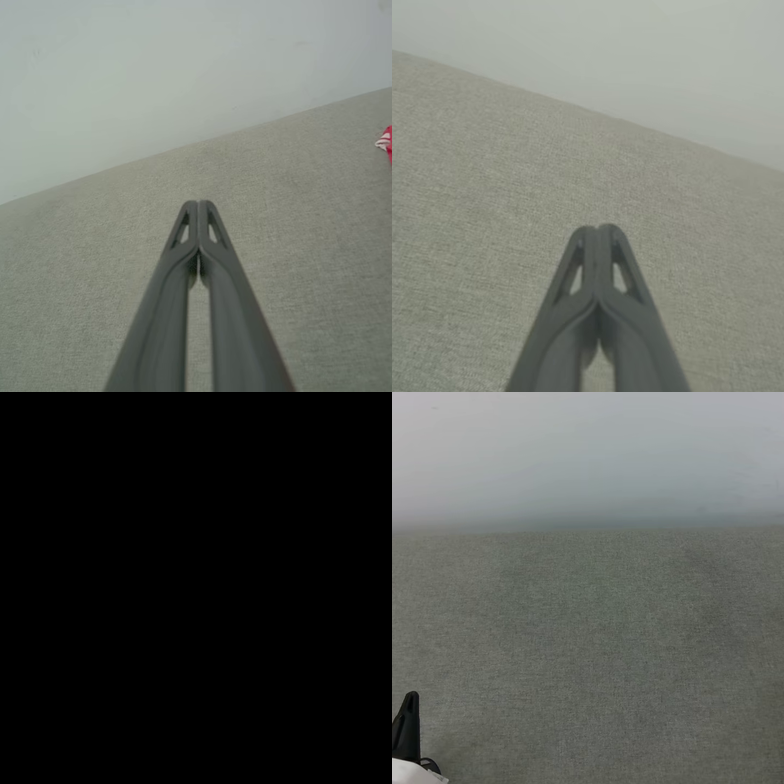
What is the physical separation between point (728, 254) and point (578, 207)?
4.64 inches

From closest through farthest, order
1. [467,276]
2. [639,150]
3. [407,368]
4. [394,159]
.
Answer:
[407,368]
[467,276]
[394,159]
[639,150]

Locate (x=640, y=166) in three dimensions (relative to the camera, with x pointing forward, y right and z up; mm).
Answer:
(383, 48, 27)

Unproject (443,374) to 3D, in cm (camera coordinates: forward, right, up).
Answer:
(18.9, -6.4, -7.9)

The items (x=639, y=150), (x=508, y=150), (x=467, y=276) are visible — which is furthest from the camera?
(x=639, y=150)

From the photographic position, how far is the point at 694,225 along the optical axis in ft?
1.074

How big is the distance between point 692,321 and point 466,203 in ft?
0.525

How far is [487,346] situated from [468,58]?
0.529 m

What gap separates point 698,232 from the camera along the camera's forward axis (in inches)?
12.70

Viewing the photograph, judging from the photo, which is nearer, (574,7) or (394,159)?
(394,159)

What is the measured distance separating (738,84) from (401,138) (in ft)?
1.619

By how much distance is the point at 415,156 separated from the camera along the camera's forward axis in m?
0.302

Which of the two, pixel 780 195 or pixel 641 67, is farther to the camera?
pixel 641 67

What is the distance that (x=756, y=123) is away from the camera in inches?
25.91

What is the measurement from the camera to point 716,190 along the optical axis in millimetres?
387

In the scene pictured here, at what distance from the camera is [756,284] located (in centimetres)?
29.1

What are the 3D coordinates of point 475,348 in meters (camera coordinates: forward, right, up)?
(0.202, -0.053, -0.072)

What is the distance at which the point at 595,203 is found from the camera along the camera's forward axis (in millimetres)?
316

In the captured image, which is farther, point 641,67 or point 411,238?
point 641,67

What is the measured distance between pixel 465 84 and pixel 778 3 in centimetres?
42.9

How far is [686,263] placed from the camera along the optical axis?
28.9 cm

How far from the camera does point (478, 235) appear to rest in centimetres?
25.8

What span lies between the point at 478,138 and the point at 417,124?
0.153ft
